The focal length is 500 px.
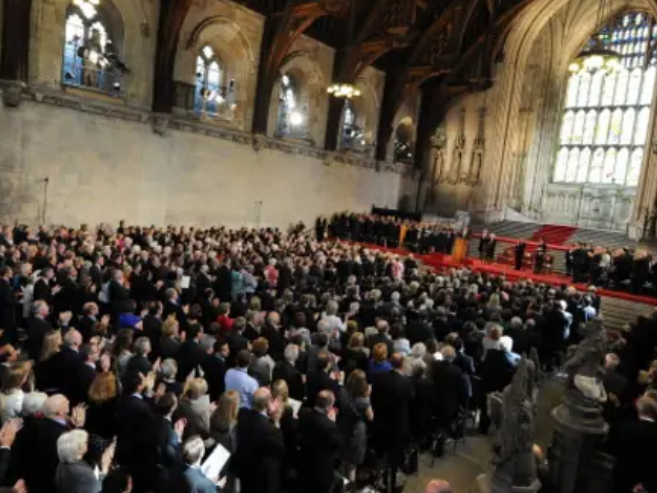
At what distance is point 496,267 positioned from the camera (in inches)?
794

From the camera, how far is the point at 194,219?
19.8 meters

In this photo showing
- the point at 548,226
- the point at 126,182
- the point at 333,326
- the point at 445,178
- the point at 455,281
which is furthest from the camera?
the point at 445,178

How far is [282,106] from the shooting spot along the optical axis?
79.1 feet

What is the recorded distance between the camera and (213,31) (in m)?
19.4

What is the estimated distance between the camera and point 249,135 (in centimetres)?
2120

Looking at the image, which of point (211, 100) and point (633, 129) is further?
point (633, 129)

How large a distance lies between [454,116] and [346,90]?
11.7 metres

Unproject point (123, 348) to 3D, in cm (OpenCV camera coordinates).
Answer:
(-229, 114, 547)

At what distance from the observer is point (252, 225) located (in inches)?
873

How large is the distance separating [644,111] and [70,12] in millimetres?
25224

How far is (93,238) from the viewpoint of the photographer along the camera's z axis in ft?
49.1

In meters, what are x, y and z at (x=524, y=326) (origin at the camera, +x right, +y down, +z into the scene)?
(3.49, 1.45, 9.36)

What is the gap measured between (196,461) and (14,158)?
14170 millimetres

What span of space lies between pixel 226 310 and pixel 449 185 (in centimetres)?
2367

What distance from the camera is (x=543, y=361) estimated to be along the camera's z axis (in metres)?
10.2

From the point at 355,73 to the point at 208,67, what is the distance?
24.7 feet

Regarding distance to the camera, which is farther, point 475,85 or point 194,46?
point 475,85

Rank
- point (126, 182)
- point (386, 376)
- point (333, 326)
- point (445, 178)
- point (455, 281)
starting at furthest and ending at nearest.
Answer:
point (445, 178) > point (126, 182) > point (455, 281) > point (333, 326) > point (386, 376)

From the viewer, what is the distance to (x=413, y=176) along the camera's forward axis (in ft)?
101

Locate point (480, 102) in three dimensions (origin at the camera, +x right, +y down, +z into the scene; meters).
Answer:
(8.25, -7.89, 28.44)

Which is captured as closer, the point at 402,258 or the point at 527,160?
the point at 402,258

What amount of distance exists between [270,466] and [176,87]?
55.2ft
